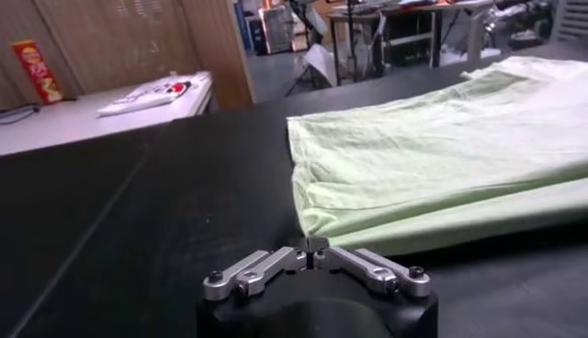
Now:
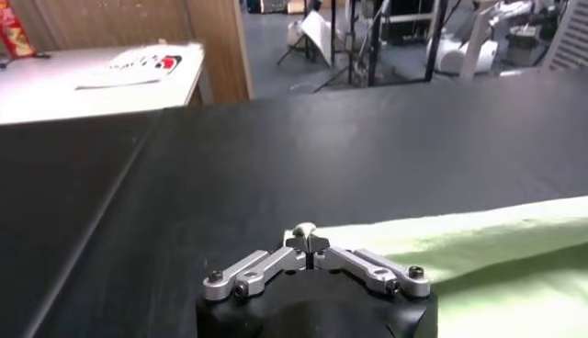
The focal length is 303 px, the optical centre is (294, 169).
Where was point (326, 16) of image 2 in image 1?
[328, 48]
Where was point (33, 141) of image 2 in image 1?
[59, 157]
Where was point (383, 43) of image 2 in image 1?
[387, 65]
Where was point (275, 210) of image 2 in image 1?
[274, 178]
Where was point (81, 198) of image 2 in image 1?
[98, 191]
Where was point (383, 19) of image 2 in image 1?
[384, 43]
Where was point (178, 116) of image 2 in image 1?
[186, 123]
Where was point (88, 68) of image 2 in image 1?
[108, 102]
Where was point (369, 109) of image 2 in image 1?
[364, 96]
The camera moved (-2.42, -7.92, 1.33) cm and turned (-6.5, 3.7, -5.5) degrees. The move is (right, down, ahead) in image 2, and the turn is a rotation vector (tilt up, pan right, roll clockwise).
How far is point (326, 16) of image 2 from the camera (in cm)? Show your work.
Same point in image 1: (328, 48)
Lens distortion: small
Corrected for the turn = (328, 48) rotated by (6.5, -3.7, 5.5) degrees = (323, 10)
Shift in y = 10 - 16 = -6 px, too small to triangulate
Depth by eye: about 402.5 cm
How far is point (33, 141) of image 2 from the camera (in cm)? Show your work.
Same point in image 1: (59, 157)
Lens distortion: small
Corrected for the turn = (59, 157) rotated by (6.5, -3.7, 5.5) degrees = (26, 95)
Shift in y = 95 - 141 = -46 px
Pixels from centre = 95 - 169 = -74 px
Depth = (focal length * move down - pixels from centre * move ahead) / shift = (303 * (-7.92) - (-74) * 1.33) / (-46) = (-2399.76 - (-98.42)) / (-46) = -2301.34 / (-46) = 50.0 cm
